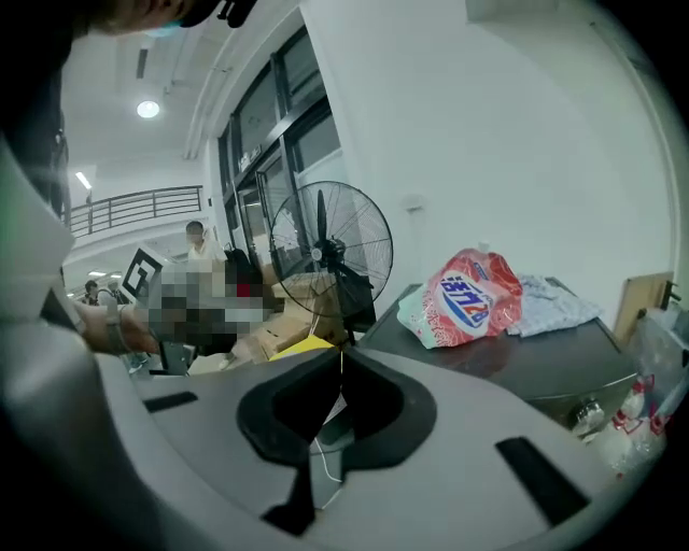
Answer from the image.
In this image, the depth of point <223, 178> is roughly 3.07 metres.
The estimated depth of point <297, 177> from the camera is 1.74 metres.
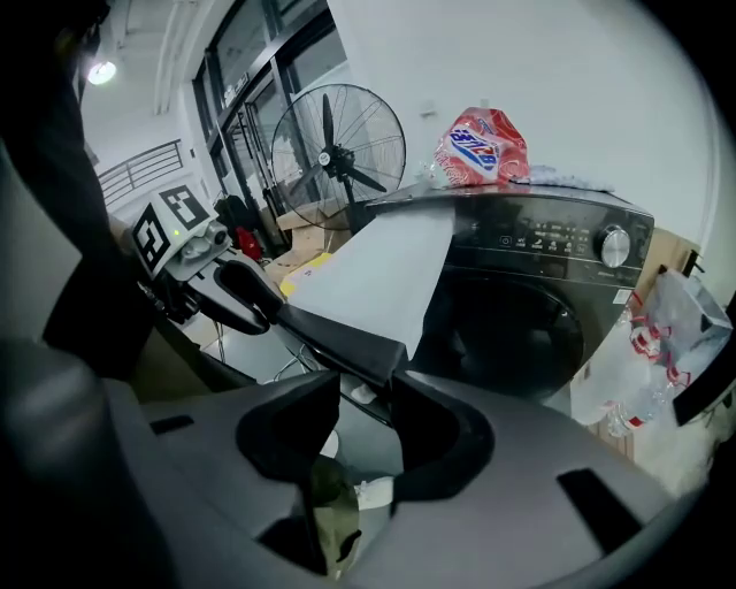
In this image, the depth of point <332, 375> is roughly 0.09 metres.
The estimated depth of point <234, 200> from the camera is 2.21 metres.
